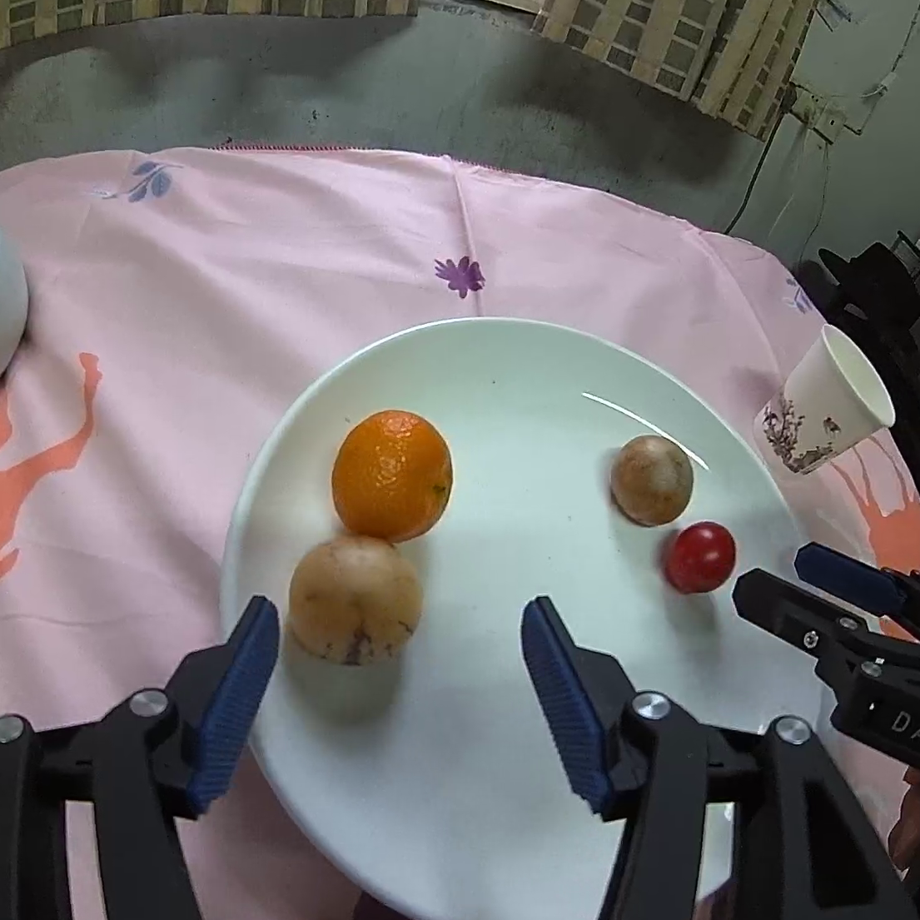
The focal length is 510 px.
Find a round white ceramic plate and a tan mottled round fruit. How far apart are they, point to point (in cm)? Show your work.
Round white ceramic plate: pixel (423, 773), depth ≈ 14.9 cm
Tan mottled round fruit: pixel (354, 600), depth ≈ 14.3 cm
Gap across the image ≈ 6.6 cm
Depth gap = 14.9 - 14.3 = 0.6 cm
Distance = √(gap across the image² + depth gap²) = √(6.6² + 0.6²) = 6.6 cm
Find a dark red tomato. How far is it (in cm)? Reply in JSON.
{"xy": [700, 555], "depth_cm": 18.6}
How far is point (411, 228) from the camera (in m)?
0.30
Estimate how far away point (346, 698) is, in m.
0.16
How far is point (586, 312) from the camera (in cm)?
28.9
